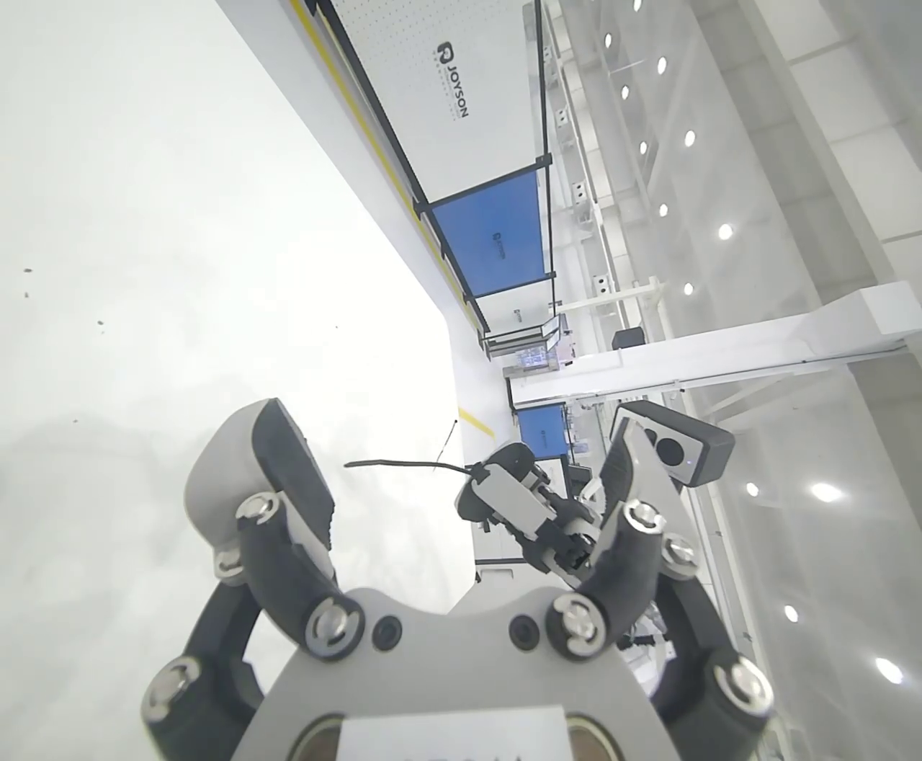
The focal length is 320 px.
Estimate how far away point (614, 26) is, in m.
4.279
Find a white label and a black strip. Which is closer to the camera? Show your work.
White label: pixel (513, 733), depth ≈ 4.6 cm
Black strip: pixel (545, 159), depth ≈ 178.0 cm
Compare the depths: 4.6 < 178.0
Closer: white label
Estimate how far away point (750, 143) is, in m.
3.041
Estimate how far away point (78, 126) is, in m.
0.153
